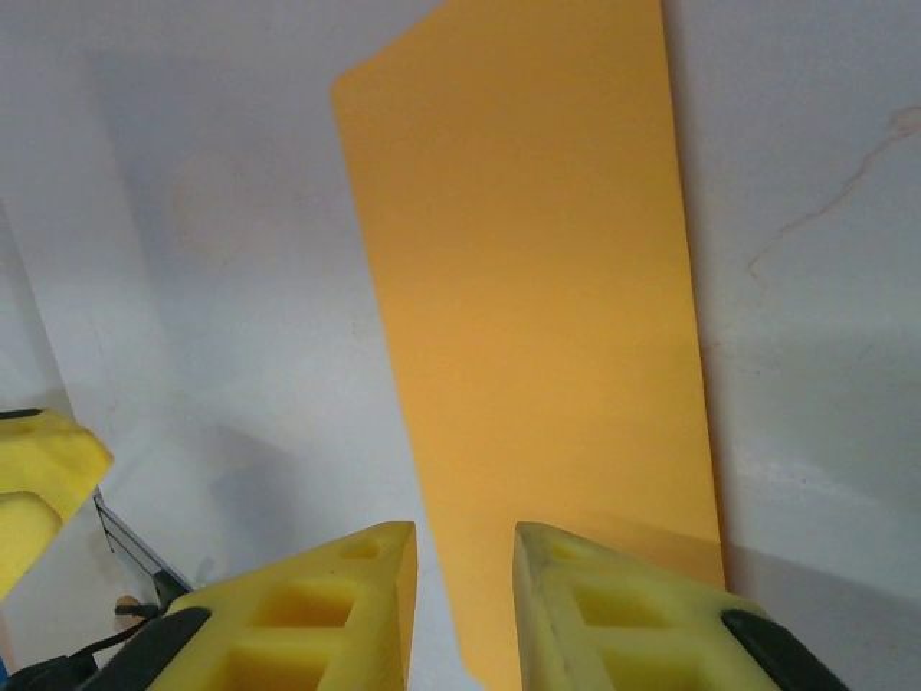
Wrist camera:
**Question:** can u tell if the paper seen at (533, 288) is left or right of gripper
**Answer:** Right

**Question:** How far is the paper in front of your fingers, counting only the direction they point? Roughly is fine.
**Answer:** Approx. 0.05 m

